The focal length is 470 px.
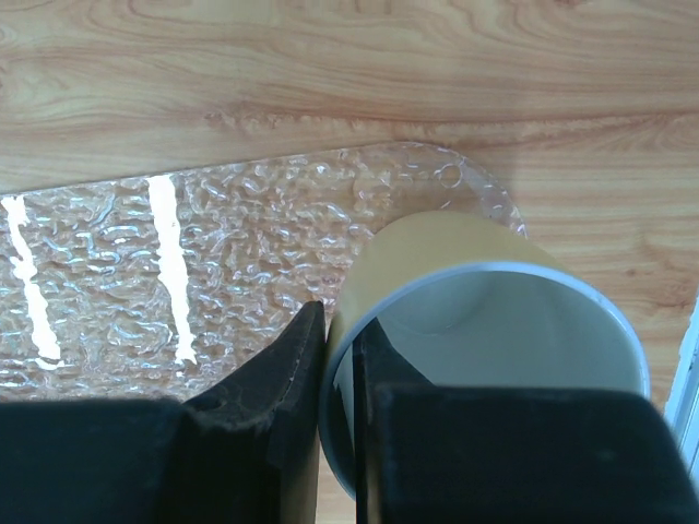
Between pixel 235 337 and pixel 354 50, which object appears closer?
pixel 354 50

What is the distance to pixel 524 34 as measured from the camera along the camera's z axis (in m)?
0.179

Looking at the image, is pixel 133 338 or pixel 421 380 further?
pixel 133 338

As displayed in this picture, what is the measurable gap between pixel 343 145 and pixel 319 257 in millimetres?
50

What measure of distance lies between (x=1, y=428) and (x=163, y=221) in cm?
18.5

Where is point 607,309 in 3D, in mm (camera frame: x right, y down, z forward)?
(62, 11, 110)

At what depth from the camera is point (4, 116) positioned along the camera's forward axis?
19.2 centimetres

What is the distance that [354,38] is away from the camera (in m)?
0.180

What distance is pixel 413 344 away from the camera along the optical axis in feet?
0.650

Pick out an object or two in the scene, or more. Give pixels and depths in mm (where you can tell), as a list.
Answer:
- clear tray (228, 240)
- pale yellow mug (447, 257): 112 mm

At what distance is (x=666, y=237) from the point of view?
20.7cm

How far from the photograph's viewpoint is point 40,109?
0.627 feet

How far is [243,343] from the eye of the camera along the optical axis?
22.8cm

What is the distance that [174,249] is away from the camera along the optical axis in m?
0.212

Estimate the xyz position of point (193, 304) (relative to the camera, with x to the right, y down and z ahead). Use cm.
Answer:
(-7.3, 2.0, 22.1)

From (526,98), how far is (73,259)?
209 mm

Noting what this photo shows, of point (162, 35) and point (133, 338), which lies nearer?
point (162, 35)

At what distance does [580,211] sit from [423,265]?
127 millimetres
